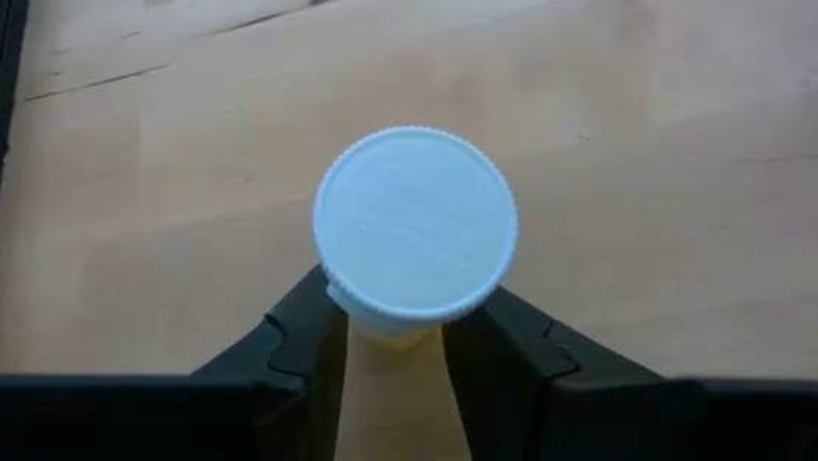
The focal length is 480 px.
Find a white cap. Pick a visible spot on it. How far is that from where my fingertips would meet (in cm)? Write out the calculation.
Where the fingertips would meet: pixel (402, 283), depth: about 11.0 cm
White cap: pixel (415, 218), depth: about 6.5 cm
Forward = object depth - fingertip depth = 6.5 - 11.0 = -4.5 cm
Right of the fingertips: about -0.2 cm
Down from the fingertips: about -1.7 cm
Straight-line distance = sqrt(forward^2 + right^2 + down^2) = sqrt((-4.5)^2 + (-0.2)^2 + (-1.7)^2) = 4.8 cm
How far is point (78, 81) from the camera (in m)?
0.16
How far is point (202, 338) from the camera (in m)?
0.12
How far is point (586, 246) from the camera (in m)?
0.12
